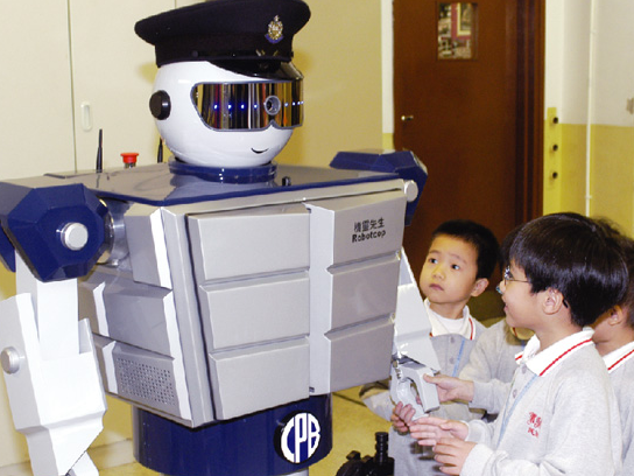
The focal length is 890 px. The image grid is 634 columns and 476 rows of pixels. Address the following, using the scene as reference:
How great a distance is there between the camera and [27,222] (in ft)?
4.35

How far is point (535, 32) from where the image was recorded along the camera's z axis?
15.2ft

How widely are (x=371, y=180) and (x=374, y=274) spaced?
18cm

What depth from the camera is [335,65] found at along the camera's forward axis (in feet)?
11.8

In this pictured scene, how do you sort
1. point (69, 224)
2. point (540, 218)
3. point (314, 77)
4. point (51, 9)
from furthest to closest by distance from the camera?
1. point (314, 77)
2. point (51, 9)
3. point (540, 218)
4. point (69, 224)

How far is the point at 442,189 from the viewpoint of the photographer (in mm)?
4508

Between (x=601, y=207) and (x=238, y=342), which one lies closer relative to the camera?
(x=238, y=342)

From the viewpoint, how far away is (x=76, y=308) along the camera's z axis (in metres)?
1.46

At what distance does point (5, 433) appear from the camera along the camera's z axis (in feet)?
9.54

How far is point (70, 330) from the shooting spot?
1458mm

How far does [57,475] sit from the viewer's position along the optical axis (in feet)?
4.75

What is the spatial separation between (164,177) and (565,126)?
3.68 meters

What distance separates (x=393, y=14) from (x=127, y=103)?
152 centimetres

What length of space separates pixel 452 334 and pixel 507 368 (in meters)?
0.15

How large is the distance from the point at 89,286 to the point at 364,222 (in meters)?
0.49

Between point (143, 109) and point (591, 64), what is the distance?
2.70m

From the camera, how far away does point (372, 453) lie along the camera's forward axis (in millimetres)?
3115

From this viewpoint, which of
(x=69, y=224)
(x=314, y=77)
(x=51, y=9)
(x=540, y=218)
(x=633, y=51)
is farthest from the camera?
(x=633, y=51)

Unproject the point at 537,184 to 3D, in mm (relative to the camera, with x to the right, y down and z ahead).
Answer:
(1186, -285, 4779)

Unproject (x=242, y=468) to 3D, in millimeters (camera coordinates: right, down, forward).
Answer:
(-127, 395, 1519)

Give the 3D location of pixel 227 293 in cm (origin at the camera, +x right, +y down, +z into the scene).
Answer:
(-14, 9, 136)

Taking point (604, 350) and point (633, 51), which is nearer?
point (604, 350)

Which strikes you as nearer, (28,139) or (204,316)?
(204,316)
